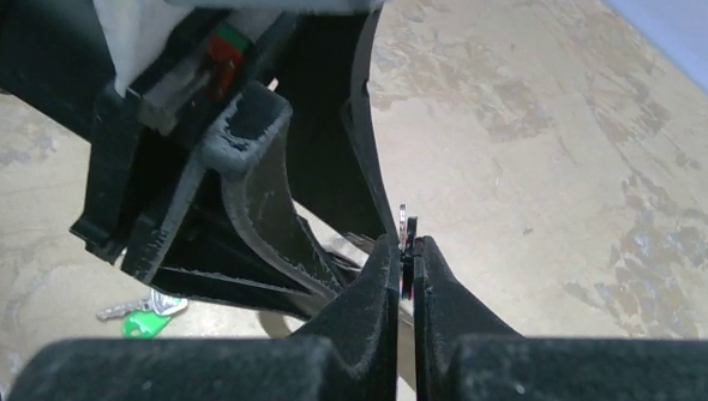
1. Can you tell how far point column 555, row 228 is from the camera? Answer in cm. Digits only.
43.0
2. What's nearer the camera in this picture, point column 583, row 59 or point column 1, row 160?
point column 1, row 160
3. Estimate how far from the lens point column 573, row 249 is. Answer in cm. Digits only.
42.1
